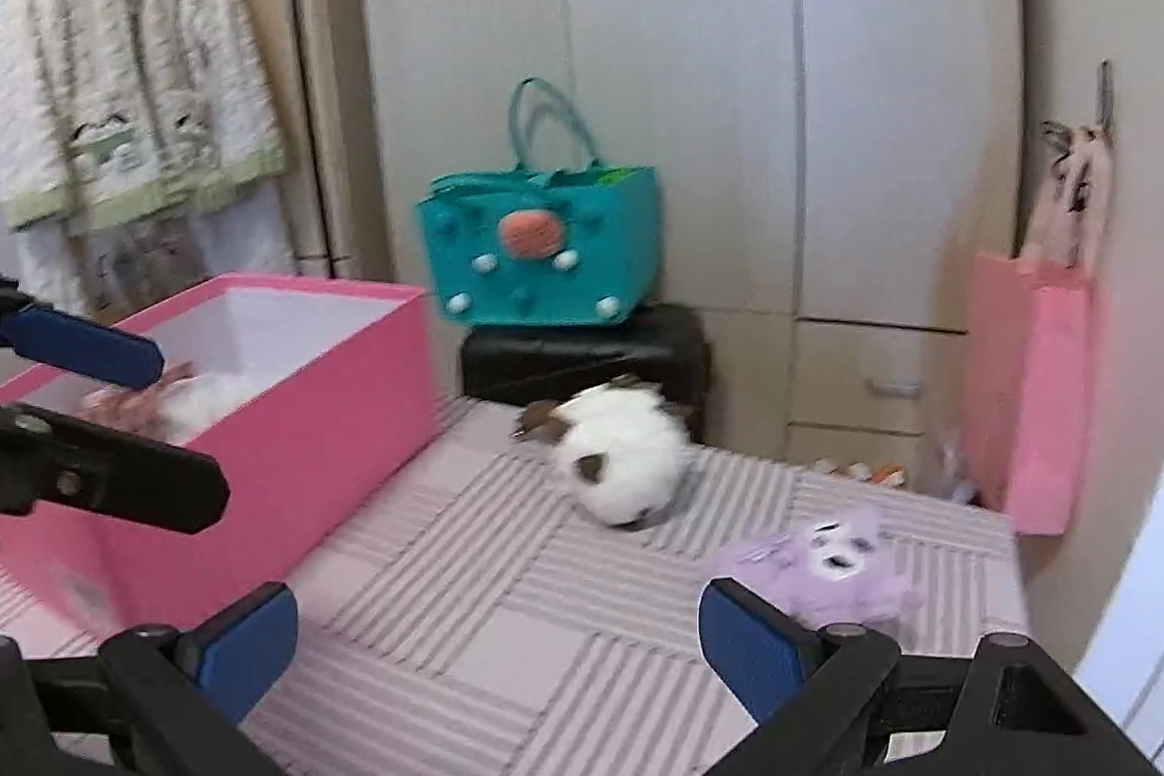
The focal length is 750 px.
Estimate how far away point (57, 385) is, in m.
0.456
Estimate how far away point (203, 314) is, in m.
0.576
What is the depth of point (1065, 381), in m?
0.575
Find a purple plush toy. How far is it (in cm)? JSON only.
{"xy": [830, 571], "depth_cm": 32.9}
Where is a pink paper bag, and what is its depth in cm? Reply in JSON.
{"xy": [1029, 345], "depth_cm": 59.4}
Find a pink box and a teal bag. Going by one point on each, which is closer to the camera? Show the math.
Pink box: at (331, 354), depth ~ 42.1 cm
Teal bag: at (525, 246), depth ~ 98.8 cm
Depths: 42.1 < 98.8
Closer: pink box
